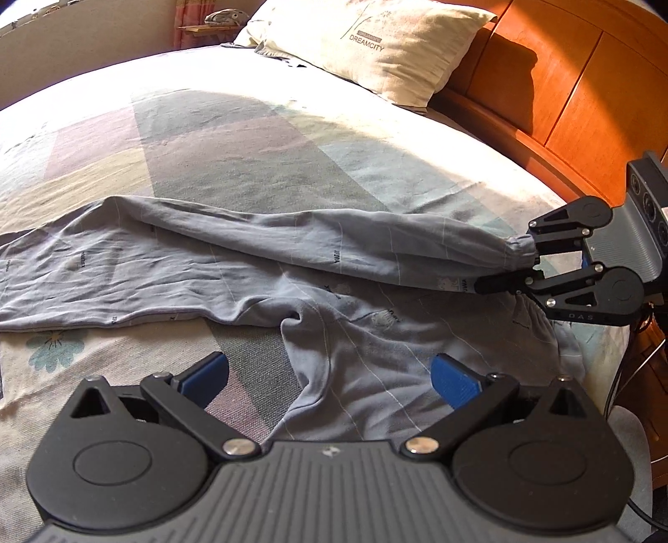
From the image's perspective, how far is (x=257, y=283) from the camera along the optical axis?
25.7cm

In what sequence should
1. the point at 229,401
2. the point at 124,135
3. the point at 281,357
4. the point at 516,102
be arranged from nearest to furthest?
the point at 229,401 → the point at 281,357 → the point at 124,135 → the point at 516,102

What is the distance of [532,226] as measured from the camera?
9.01 inches

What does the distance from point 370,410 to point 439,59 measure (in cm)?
74.4

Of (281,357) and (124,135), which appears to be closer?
(281,357)

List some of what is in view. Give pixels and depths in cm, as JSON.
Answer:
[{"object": "cuff", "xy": [515, 250], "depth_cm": 20.7}, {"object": "patchwork bed cover", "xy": [229, 138], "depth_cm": 40.7}, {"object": "orange wooden headboard", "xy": [563, 84], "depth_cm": 45.3}, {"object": "cream pillow", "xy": [375, 45], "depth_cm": 59.0}]

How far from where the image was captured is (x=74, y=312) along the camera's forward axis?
198 millimetres

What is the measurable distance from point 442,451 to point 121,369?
225mm

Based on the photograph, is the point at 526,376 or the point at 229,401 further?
the point at 526,376

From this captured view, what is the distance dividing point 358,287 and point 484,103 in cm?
70.5

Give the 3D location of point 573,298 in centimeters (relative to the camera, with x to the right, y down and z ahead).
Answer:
(17.8, 1.2, 17.7)

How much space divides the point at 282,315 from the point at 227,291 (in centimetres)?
5.7

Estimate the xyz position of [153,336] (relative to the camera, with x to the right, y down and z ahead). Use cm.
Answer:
(-13.8, 4.2, 21.1)

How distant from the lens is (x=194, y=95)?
521 mm

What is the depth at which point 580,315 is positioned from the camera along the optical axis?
171 millimetres

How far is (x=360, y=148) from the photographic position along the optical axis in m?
0.462

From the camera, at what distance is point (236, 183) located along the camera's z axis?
341 mm

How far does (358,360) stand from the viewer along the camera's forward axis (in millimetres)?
224
